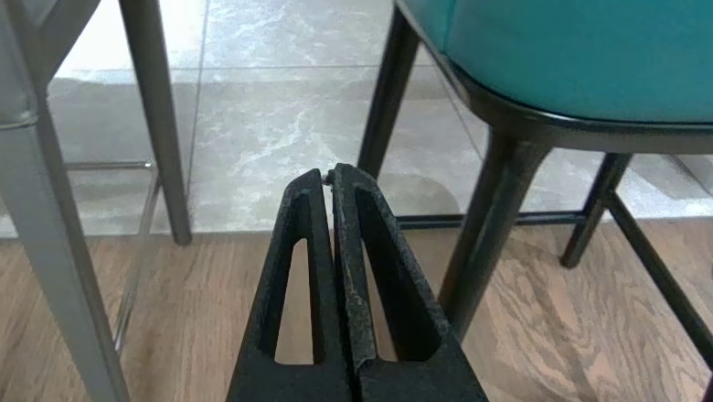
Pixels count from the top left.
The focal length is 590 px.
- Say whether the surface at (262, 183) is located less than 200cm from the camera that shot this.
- yep
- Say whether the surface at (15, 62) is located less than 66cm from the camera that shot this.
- yep
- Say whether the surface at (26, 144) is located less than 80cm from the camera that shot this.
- yep
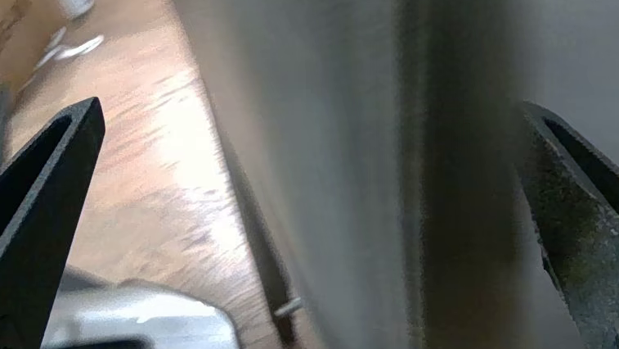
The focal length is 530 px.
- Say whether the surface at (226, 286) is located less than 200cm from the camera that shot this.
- yep
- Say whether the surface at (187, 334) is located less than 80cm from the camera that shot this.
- yep
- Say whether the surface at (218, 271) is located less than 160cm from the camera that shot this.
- yep
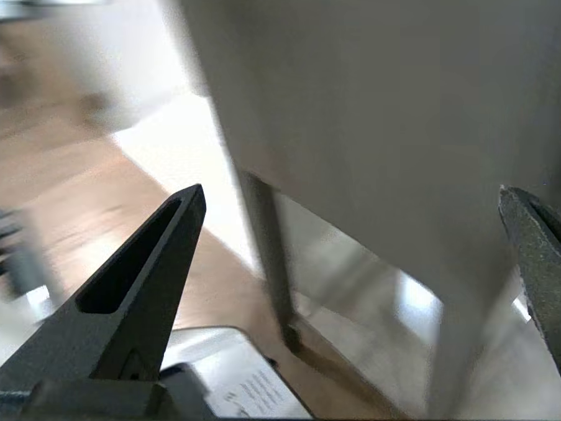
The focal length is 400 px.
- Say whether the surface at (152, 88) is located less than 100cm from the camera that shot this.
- nope
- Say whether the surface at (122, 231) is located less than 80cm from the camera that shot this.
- nope
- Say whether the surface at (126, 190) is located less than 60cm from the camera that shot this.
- nope
